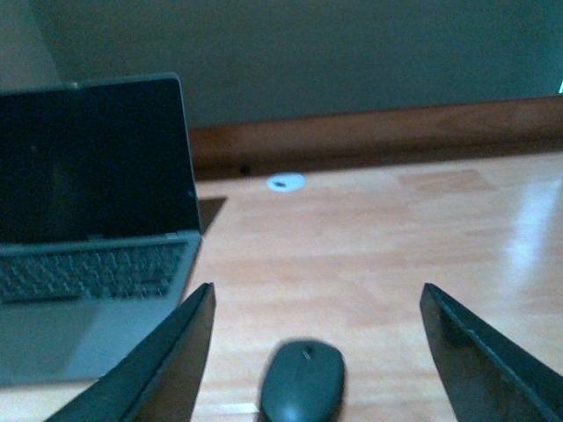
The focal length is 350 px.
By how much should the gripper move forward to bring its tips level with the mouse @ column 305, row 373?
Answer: 8.9 cm
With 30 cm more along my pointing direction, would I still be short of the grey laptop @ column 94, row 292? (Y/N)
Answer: N
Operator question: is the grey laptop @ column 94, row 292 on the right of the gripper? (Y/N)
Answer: N
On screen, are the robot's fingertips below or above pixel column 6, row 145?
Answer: below
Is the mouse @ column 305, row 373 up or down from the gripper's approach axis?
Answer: down
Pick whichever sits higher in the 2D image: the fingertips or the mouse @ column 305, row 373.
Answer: the fingertips
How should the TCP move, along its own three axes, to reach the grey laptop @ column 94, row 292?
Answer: 22.2 cm left, then 20.5 cm down, then 22.2 cm forward
